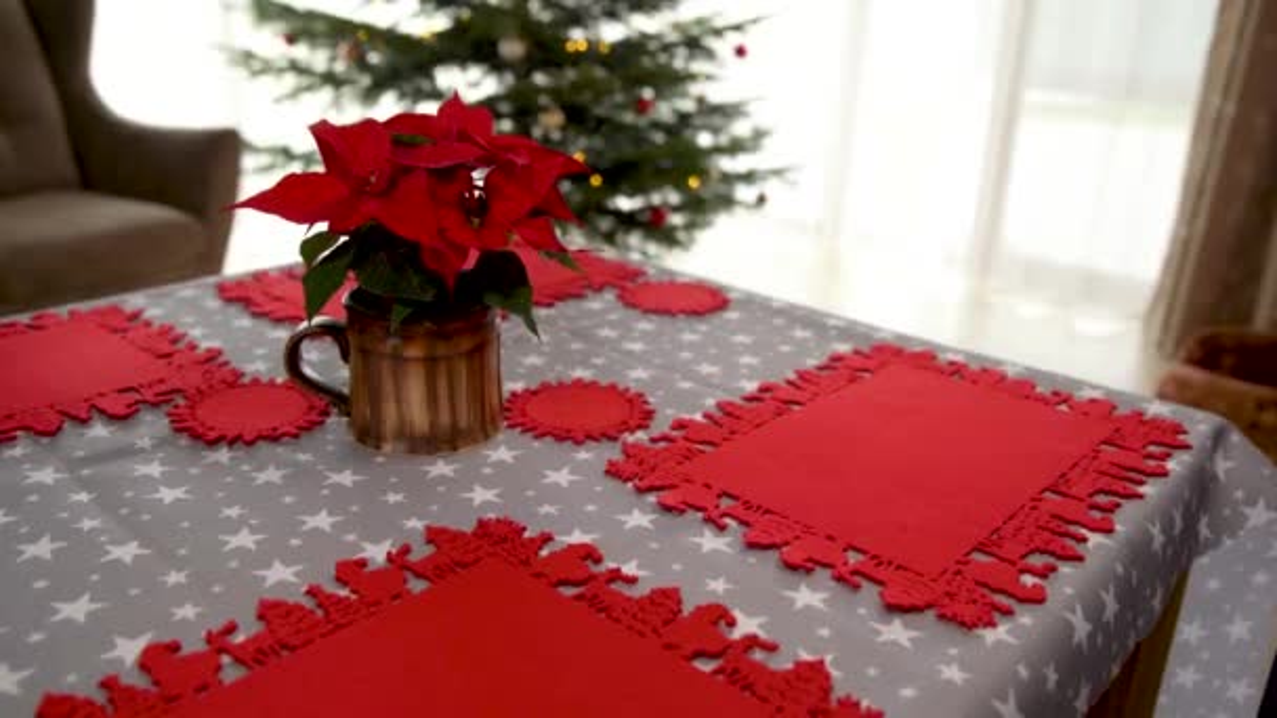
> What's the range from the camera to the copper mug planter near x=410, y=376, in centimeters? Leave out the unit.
103.7
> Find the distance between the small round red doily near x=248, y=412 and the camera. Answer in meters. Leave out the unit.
1.109
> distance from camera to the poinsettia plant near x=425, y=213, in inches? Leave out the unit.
38.3
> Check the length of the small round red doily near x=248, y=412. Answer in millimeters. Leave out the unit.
113
